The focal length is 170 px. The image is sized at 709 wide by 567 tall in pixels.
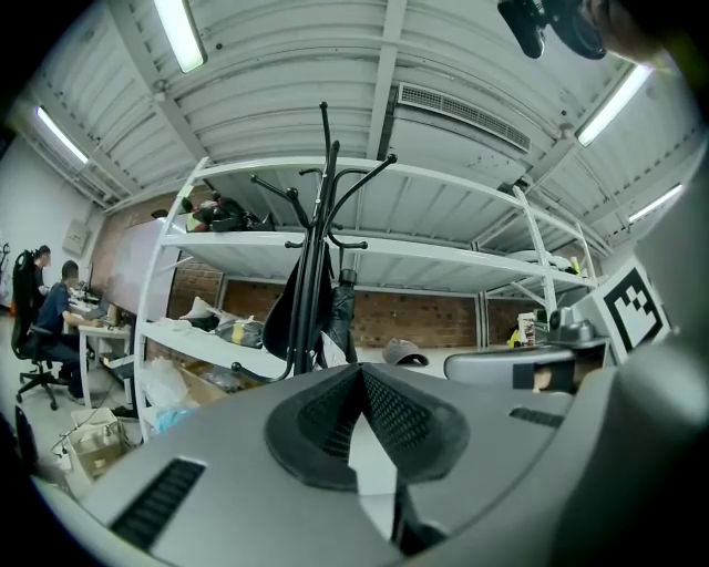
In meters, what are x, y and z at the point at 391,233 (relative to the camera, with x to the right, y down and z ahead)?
(0.267, -0.375, 1.243)

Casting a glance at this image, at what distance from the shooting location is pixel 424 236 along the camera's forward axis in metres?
1.247

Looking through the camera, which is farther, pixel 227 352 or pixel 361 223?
pixel 361 223

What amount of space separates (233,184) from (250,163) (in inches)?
8.33

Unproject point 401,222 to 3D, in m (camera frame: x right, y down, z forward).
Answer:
(0.309, -0.414, 1.098)

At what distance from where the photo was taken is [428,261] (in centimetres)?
66.0

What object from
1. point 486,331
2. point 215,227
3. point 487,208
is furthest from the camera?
point 486,331

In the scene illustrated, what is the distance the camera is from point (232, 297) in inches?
42.56

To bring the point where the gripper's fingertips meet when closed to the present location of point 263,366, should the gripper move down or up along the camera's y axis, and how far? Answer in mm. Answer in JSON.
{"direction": "down", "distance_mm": 209}

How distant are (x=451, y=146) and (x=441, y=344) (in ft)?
5.223

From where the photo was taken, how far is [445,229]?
3.688 feet

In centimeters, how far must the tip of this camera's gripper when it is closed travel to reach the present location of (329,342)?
23.1

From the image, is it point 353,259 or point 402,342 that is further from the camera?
point 353,259

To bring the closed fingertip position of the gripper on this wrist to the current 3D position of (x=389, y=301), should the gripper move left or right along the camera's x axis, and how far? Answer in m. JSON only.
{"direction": "right", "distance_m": 0.223}

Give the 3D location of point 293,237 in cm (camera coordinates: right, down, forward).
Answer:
(-21.8, -15.2, 54.1)

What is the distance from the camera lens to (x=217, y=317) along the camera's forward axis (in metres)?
0.697

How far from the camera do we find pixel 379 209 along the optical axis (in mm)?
990

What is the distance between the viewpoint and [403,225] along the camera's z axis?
1135mm

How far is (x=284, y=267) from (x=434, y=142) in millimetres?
1480

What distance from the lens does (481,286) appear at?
982mm

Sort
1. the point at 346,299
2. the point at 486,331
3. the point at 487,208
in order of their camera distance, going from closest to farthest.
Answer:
1. the point at 346,299
2. the point at 487,208
3. the point at 486,331

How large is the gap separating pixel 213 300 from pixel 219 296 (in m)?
0.118

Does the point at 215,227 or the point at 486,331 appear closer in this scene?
the point at 215,227

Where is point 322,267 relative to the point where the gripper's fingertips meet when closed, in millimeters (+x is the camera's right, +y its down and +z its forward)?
(-84, -86, 262)

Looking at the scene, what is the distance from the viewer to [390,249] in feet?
1.813

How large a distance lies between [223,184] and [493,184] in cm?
228.3

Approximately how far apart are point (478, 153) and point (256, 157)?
2.252m
